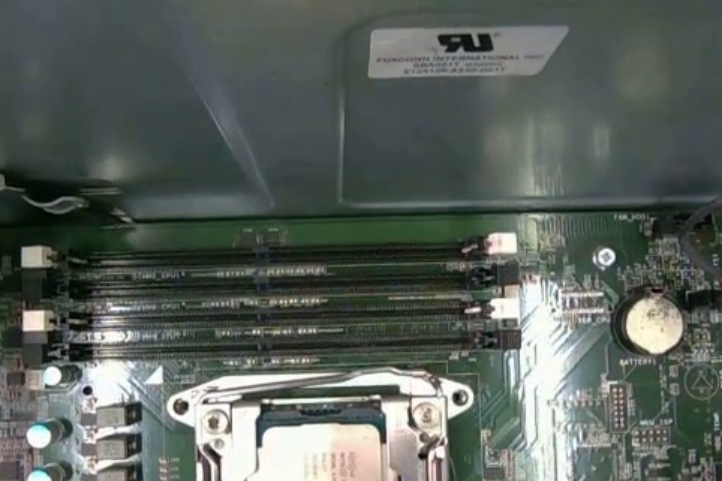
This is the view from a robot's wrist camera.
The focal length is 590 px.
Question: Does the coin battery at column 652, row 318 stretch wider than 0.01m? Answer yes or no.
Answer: yes

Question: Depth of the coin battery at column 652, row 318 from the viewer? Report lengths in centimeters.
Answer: approx. 19.9cm

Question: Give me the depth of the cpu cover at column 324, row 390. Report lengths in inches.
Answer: approx. 7.8in

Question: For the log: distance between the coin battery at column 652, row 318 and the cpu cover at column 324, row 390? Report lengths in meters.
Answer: approx. 0.113m

